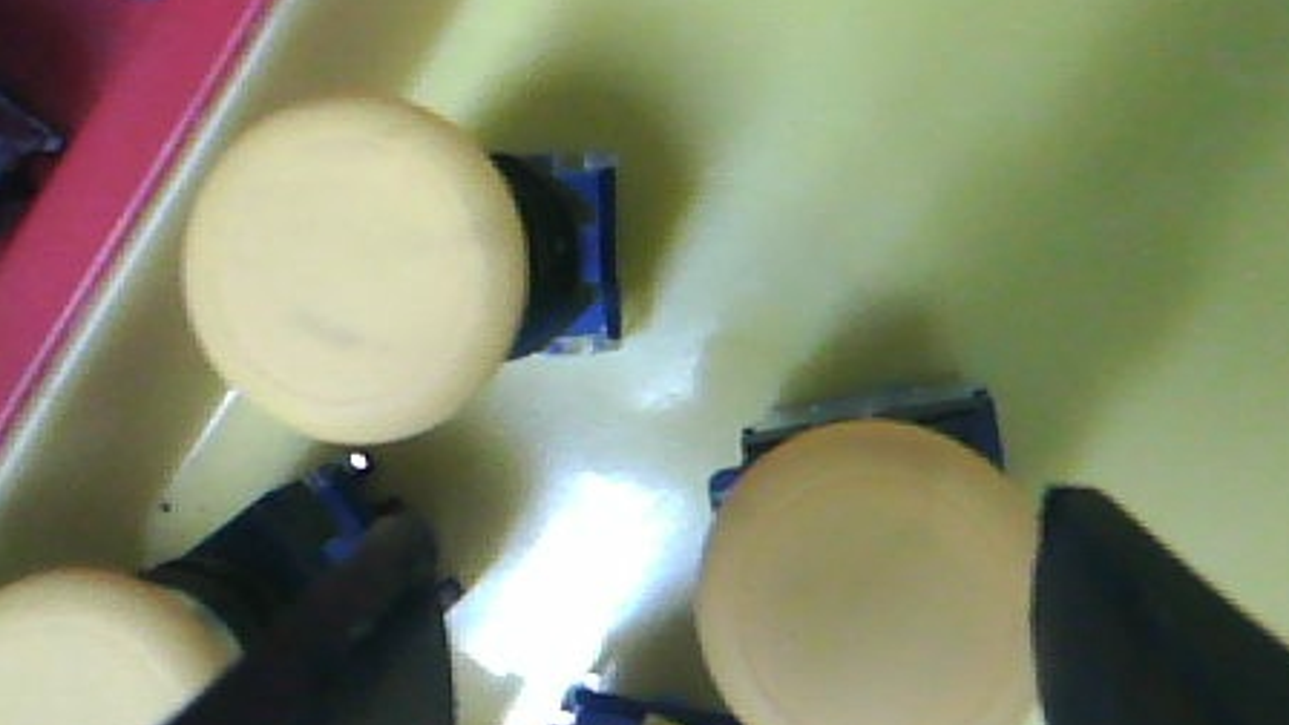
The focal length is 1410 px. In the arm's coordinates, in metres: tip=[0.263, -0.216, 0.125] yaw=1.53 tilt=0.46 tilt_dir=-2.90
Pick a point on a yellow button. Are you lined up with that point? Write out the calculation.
Yellow button: pixel (864, 588)
Going straight down, the gripper lands at: (808, 546)
Error right in the picture ~ 0.005 m
Error up in the picture ~ -0.004 m
Picture right, in the arm's axes = (cos(yaw), sin(yaw)) = (cos(1.53), sin(1.53)) = (0.041, 0.999)
Picture up, in the arm's axes = (-sin(yaw), cos(yaw)) = (-0.999, 0.041)
Move = error right * picture right + error up * picture up = 0.005 * (0.041, 0.999) + (-0.004) * (-0.999, 0.041) = (0.004, 0.005) m
Target = tip + move = (0.263, -0.216) + (0.004, 0.005) = (0.267, -0.211) m
Length of the move = sqrt(0.004**2 + 0.005**2) = 0.006 m
Lined up (within 0.02 m)? 0.006 < 0.02, so yes
